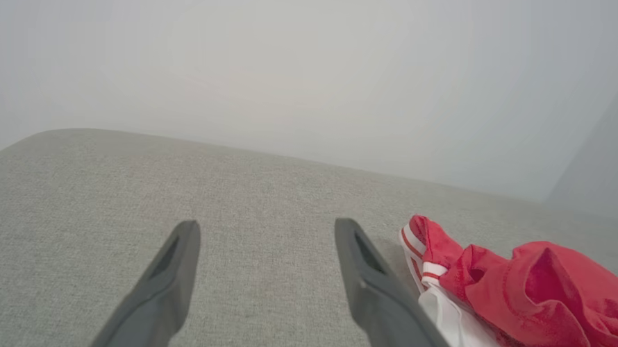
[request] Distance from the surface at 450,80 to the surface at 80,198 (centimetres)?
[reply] 64.4
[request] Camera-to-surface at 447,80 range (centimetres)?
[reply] 67.3
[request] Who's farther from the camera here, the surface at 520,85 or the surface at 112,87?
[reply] surface at 520,85
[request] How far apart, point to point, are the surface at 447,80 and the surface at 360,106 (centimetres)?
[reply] 17.0
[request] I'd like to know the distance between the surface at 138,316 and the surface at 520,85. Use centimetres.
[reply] 79.8
